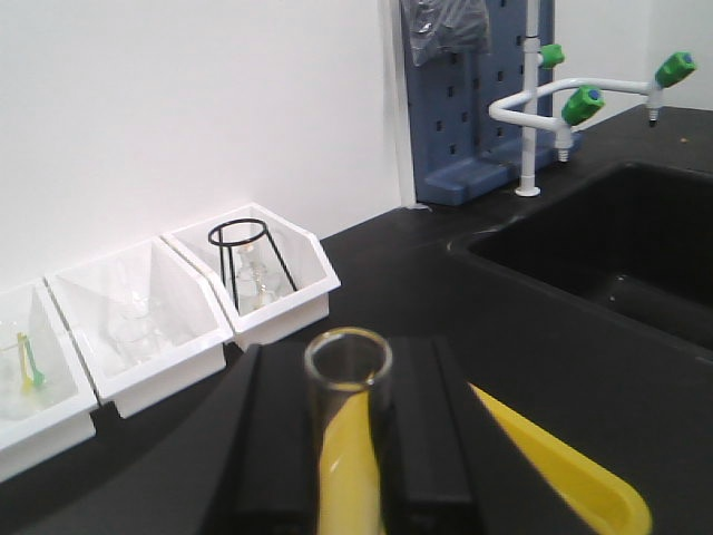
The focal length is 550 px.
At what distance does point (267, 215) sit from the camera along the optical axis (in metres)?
0.83

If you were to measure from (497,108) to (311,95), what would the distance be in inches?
12.06

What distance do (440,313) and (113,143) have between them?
0.49 meters

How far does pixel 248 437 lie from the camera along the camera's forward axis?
0.09m

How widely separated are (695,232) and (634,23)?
23.82 inches

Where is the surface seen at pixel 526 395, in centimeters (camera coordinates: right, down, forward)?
(19.8, 16.1, 58.9)

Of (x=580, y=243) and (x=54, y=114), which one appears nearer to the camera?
(x=54, y=114)

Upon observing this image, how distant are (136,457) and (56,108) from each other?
0.43 meters

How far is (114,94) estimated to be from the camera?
2.359 feet

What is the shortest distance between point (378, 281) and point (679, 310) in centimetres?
67.2

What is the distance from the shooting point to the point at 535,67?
0.94m

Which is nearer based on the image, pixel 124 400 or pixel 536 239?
pixel 124 400

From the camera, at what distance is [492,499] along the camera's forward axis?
7.1 cm

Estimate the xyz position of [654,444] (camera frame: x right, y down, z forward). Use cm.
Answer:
(29.3, 18.6, 51.5)

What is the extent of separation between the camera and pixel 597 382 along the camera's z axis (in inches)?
23.30

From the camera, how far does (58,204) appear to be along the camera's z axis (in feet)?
2.36

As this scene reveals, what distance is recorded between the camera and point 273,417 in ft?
0.31

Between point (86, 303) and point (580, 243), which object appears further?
point (580, 243)

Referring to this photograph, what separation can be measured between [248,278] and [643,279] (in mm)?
872

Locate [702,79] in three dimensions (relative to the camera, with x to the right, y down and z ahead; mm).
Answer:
(888, -407, 1352)

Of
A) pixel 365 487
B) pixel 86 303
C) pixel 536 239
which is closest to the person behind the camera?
pixel 365 487

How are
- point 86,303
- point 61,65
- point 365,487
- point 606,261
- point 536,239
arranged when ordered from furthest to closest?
point 606,261
point 536,239
point 86,303
point 61,65
point 365,487

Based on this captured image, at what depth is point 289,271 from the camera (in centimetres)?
80.0
